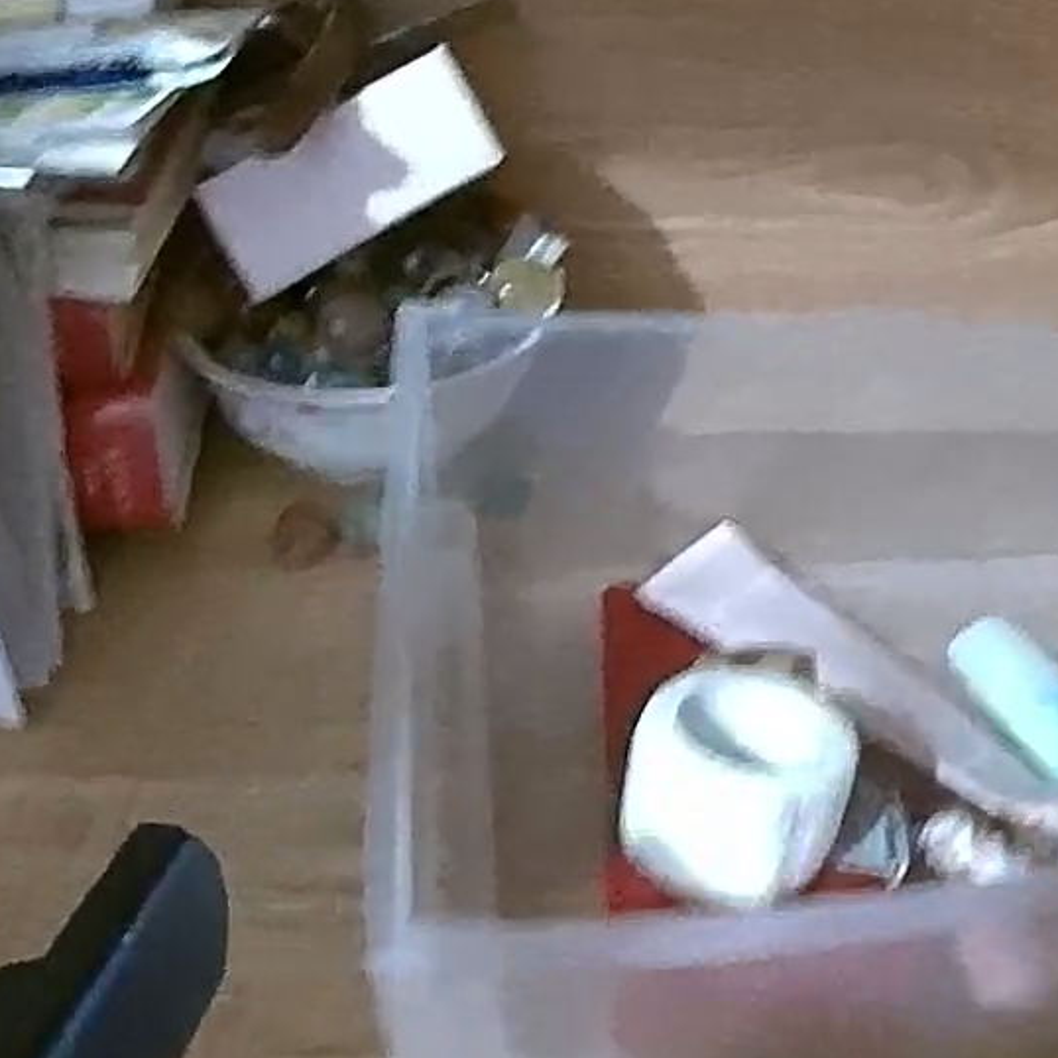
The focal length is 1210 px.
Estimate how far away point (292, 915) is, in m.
0.235
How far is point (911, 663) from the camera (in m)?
0.300
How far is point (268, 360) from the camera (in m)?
0.292
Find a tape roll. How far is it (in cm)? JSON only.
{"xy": [738, 785], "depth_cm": 19.2}
